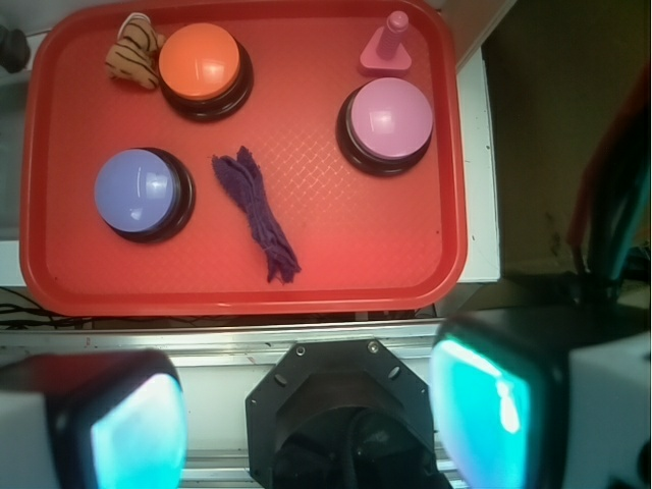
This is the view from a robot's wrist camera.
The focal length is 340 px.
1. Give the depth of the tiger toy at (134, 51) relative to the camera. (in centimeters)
Approx. 26.1 centimeters
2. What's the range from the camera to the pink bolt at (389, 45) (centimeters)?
Approx. 26.8 centimeters
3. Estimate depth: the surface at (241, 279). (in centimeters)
Approx. 29.1 centimeters
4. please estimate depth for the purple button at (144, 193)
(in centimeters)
Approx. 26.3 centimeters
